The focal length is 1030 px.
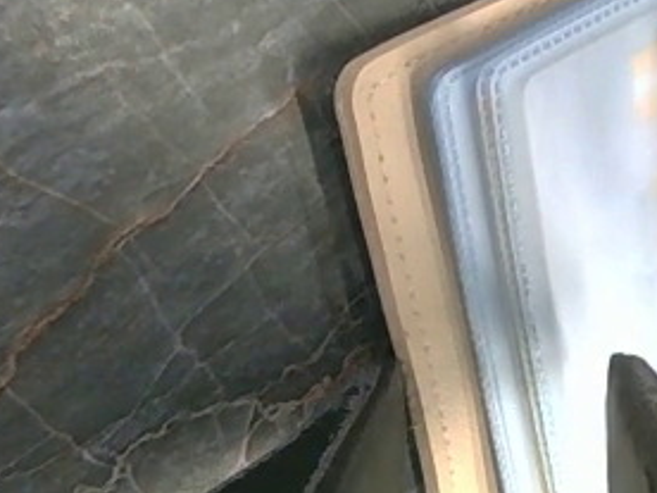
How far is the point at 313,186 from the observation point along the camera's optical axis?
0.136 meters

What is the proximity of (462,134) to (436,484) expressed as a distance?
0.183ft

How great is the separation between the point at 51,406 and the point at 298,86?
48 millimetres

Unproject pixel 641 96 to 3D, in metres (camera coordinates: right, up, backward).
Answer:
(0.048, 0.023, -0.152)

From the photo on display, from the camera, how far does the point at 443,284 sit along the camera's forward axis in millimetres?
147

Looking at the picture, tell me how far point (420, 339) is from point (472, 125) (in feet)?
0.104

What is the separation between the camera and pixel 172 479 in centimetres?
13.9

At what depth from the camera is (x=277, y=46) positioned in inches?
5.00

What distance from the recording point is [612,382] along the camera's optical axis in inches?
5.12

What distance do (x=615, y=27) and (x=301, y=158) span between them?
51mm

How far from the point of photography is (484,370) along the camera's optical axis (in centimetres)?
15.4

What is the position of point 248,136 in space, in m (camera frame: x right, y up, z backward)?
(-0.009, 0.013, -0.129)

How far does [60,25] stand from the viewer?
0.114 metres

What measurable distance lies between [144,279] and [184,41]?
0.094 feet

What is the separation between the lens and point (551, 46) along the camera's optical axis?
0.141m

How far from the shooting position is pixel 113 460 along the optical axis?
134 millimetres

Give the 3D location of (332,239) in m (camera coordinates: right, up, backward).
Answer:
(0.001, 0.001, -0.140)

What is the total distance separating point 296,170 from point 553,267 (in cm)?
4.4
